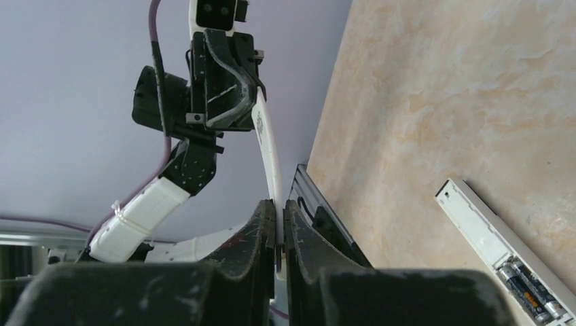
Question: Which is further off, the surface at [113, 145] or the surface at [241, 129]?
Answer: Farther: the surface at [113, 145]

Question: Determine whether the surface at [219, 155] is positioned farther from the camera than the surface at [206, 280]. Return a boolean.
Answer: True

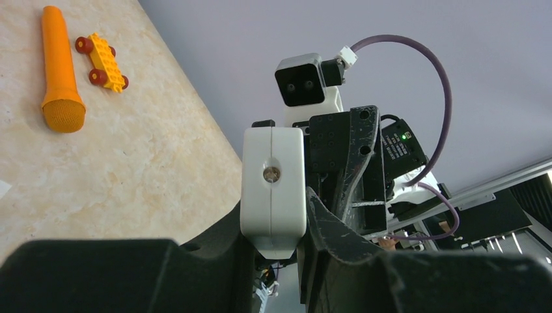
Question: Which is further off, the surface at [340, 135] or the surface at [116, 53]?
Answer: Farther: the surface at [116, 53]

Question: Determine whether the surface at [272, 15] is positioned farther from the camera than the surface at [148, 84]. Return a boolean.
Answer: True

